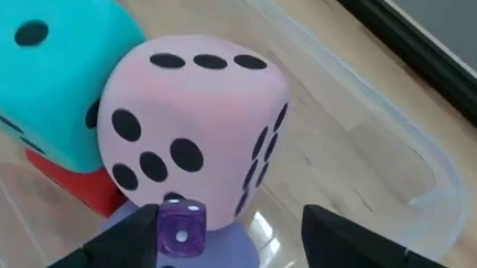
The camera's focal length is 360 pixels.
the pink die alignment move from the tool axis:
left: 1 cm, up: 2 cm
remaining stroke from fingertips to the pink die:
5 cm
